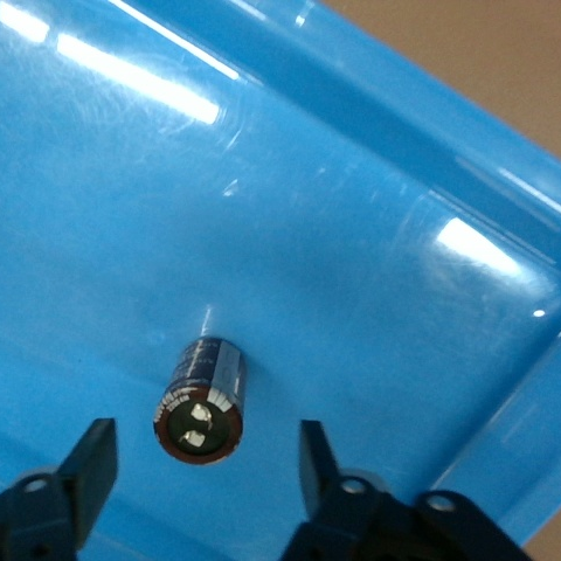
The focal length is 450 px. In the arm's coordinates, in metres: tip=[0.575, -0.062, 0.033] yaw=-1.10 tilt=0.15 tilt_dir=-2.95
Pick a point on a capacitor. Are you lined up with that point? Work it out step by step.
Capacitor: pixel (199, 403)
Going straight down, the gripper lands at: (206, 456)
Error right in the image: about 0.000 m
Error up in the image: about 0.028 m
Image right, in the arm's axes = (cos(yaw), sin(yaw)) = (cos(-1.10), sin(-1.10)) = (0.454, -0.891)
Image up, in the arm's axes = (-sin(yaw), cos(yaw)) = (0.891, 0.454)
Move = error right * image right + error up * image up = 0.000 * (0.454, -0.891) + 0.028 * (0.891, 0.454) = (0.025, 0.013) m
New position = tip + move = (0.575, -0.062) + (0.025, 0.013) = (0.600, -0.049) m
Length of the move = sqrt(0.025^2 + 0.013^2) = 0.028 m
Lined up (within 0.02 m)? 0.028 >= 0.02, so no
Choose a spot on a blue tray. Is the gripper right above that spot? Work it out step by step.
Blue tray: pixel (92, 175)
Going straight down, the gripper lands at: (206, 456)
Error right in the image: about -0.044 m
Error up in the image: about 0.100 m
Image right, in the arm's axes = (cos(yaw), sin(yaw)) = (cos(-1.10), sin(-1.10)) = (0.454, -0.891)
Image up, in the arm's axes = (-sin(yaw), cos(yaw)) = (0.891, 0.454)
Move = error right * image right + error up * image up = -0.044 * (0.454, -0.891) + 0.100 * (0.891, 0.454) = (0.069, 0.085) m
New position = tip + move = (0.575, -0.062) + (0.069, 0.085) = (0.644, 0.023) m
Length of the move = sqrt(0.069^2 + 0.085^2) = 0.109 m
Lined up (within 0.02 m)? 0.109 >= 0.02, so no
